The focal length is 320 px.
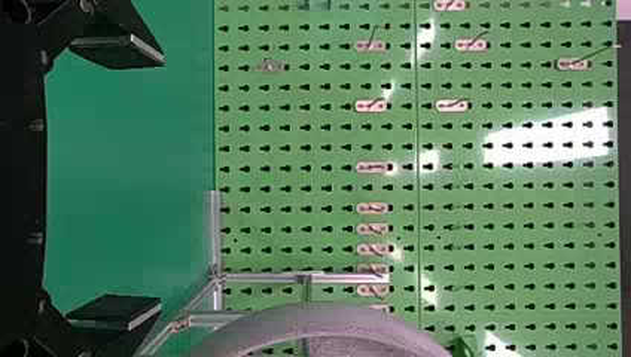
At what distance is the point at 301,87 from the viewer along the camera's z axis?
30.66 inches

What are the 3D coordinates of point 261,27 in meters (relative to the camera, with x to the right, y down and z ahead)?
(-0.129, -0.370, 0.773)

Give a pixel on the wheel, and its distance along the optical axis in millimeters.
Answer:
[298,317], 220 millimeters

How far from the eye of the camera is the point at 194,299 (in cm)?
59.3

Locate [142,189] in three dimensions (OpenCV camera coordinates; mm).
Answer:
(-243, 13, 450)

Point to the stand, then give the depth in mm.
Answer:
(338, 277), 751 mm

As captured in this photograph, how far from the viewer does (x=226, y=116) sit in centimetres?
76.7

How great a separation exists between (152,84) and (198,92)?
0.191 metres

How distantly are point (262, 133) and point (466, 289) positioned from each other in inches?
24.42

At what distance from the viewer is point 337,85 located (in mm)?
769

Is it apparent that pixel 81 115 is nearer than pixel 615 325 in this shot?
Yes

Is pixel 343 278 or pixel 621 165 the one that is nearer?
pixel 343 278

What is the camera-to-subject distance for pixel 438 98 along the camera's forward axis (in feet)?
2.531

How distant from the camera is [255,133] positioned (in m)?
0.768

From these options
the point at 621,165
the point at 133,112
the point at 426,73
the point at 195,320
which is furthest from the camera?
the point at 621,165

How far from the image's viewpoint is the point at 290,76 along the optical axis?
768 millimetres

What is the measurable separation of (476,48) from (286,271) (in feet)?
2.322

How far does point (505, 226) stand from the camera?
2.554 feet

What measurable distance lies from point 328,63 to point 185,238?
1.658ft
